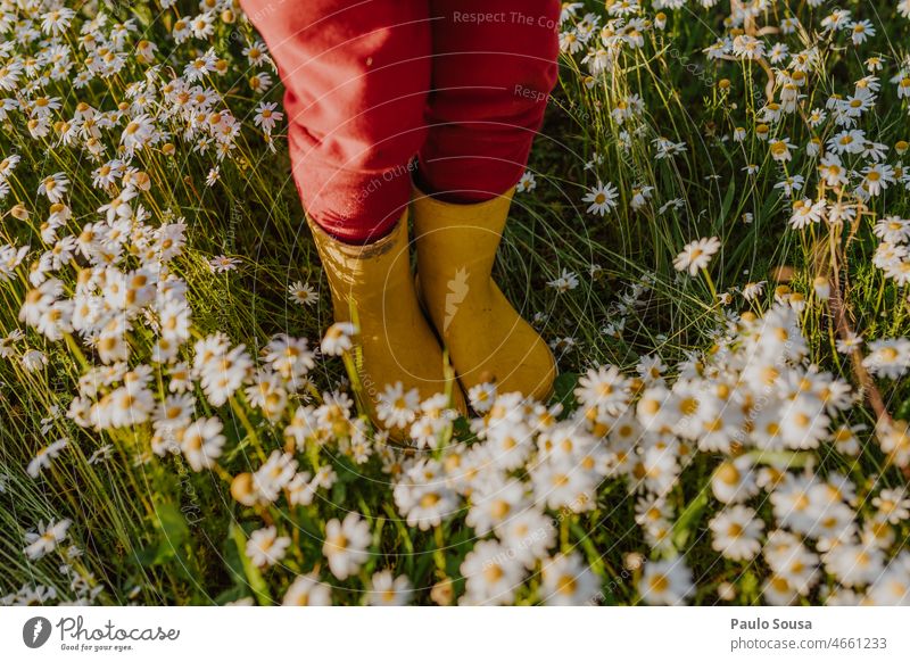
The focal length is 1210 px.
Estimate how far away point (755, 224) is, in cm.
86.9
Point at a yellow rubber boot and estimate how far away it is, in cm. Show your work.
Location: (385, 316)
Edges: (314, 223), (421, 400)
Size in the image = √((421 - 314)² + (400 - 223)²) = 207 px
Physical size ≈ 14.0 cm
Distance from the camera = focal length · physical size / size in the image = 1210 · 14.0 / 207 = 81.8 cm
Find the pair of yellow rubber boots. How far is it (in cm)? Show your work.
Location: (435, 305)
Edges: (312, 223), (544, 398)
Size in the image = √((544 - 312)² + (398 - 223)²) = 291 px
Physical size ≈ 19.8 cm
Distance from the camera = focal length · physical size / size in the image = 1210 · 19.8 / 291 = 82.3 cm
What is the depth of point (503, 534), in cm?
63.5
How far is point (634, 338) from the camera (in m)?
0.873
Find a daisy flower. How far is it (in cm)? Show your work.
Location: (346, 545)
Edges: (340, 578), (352, 512)
Size in the image = √((352 - 340)² + (578 - 512)²) = 67 px
Physical size ≈ 3.5 cm
Distance from the camera = focal length · physical size / size in the image = 1210 · 3.5 / 67 = 63.2 cm
